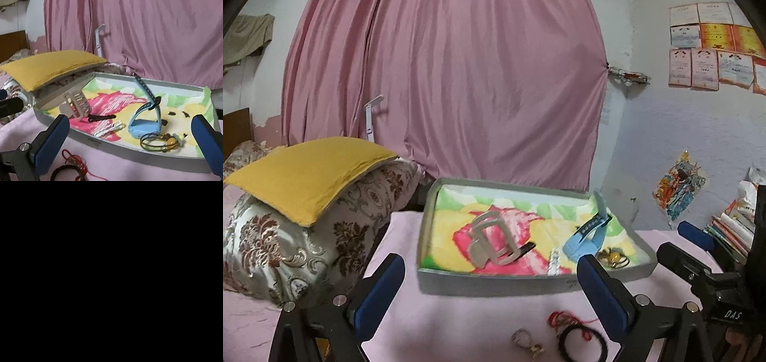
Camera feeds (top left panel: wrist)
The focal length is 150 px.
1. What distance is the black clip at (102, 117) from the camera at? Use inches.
Depth: 11.4 in.
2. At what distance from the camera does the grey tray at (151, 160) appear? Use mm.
Looks like 174 mm.
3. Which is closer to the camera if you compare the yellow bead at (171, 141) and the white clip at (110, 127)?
The yellow bead, by the look of it.
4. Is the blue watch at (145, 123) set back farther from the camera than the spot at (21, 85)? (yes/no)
no
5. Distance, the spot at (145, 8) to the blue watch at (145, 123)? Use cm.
It's about 122.1 cm.
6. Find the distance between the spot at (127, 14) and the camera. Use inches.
Around 48.7 in.
